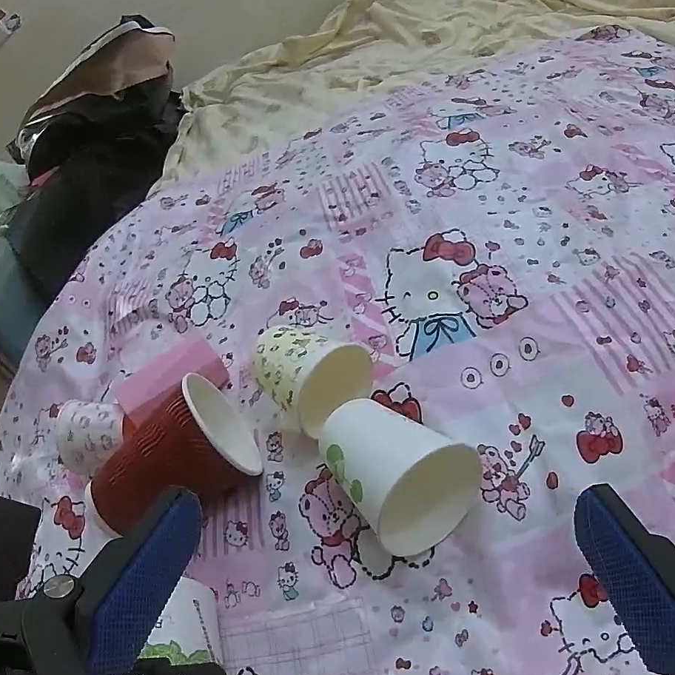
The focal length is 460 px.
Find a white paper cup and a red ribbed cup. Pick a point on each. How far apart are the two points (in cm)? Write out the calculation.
White paper cup: at (411, 480), depth: about 21.6 cm
Red ribbed cup: at (169, 450), depth: about 26.7 cm
Offset across the image: about 15.3 cm
Depth offset = 26.7 - 21.6 = 5.1 cm
Distance = sqrt(offset across the image^2 + depth offset^2) = sqrt(15.3^2 + 5.1^2) = 16.1 cm
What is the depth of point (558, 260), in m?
0.335
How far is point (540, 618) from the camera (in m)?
0.199
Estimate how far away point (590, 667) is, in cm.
16.9
